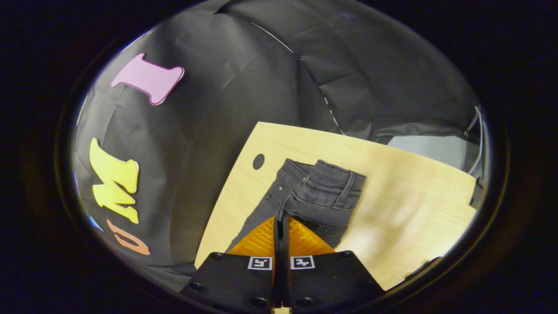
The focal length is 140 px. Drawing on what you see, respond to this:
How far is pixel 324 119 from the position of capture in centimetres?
81.8

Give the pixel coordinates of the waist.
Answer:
[335,181]

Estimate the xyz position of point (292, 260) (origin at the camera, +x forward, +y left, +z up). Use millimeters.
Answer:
(59, -7, -63)

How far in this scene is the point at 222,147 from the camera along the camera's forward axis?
20.01 inches

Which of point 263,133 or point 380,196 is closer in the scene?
point 380,196

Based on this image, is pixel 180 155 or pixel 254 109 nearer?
pixel 180 155

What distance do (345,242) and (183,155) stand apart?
52.6 cm

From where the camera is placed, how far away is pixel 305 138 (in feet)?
1.141

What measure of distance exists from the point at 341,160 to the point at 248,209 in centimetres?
30.2

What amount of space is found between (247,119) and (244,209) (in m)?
0.394

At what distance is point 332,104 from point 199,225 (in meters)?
1.070

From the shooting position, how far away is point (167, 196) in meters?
0.382

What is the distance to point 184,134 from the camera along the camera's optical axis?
0.380 metres

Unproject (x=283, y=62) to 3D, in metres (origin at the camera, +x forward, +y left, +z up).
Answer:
(0.473, -0.017, 0.493)

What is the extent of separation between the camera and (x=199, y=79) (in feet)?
1.189

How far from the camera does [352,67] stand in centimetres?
48.5

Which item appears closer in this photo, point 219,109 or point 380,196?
point 380,196

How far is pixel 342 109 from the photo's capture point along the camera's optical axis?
30.52 inches
